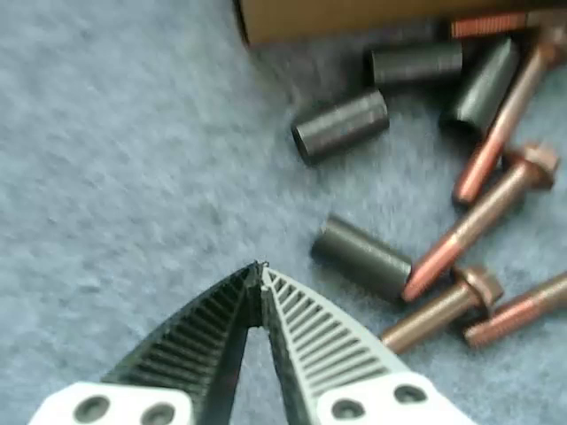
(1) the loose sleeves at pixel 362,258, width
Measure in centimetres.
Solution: roughly 1.7 centimetres
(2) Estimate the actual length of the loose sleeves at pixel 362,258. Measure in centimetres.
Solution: I'd say 3.4 centimetres.
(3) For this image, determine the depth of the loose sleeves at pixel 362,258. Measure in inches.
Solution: Approximately 5.5 inches.
